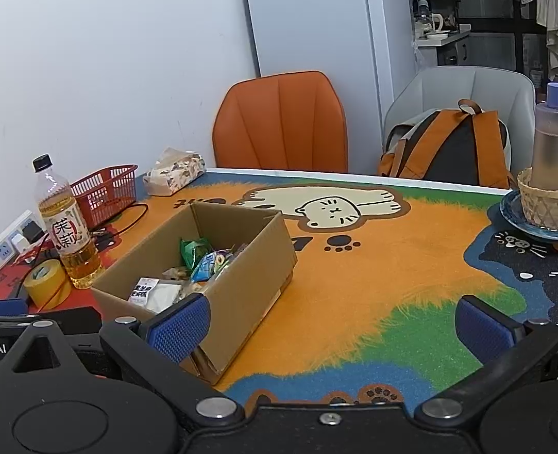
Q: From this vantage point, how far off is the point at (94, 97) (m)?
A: About 0.942 meters from the camera.
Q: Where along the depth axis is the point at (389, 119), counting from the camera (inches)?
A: It's roughly 42.0 inches from the lens.
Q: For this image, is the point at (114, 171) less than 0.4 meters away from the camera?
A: no
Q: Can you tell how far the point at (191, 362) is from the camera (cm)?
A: I'd say 35.1 centimeters.
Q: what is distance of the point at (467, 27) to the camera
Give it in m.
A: Estimated at 2.610 meters.
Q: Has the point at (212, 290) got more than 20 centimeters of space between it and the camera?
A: yes
